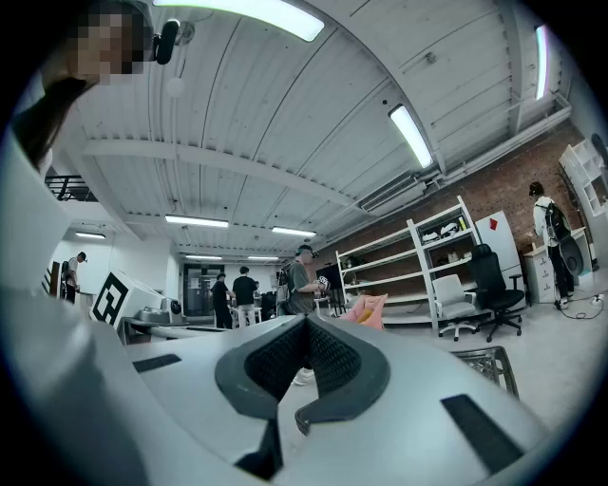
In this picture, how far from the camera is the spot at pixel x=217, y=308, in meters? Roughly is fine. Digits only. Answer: 3.36
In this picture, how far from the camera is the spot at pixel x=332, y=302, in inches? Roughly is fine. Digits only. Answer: 172
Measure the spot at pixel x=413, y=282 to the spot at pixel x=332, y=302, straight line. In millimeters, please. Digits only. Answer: 2489
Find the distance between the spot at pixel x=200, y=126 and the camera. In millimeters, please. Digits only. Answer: 1227
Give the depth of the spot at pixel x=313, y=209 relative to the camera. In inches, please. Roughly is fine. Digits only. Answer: 135
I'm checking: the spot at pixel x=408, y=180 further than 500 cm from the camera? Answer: no
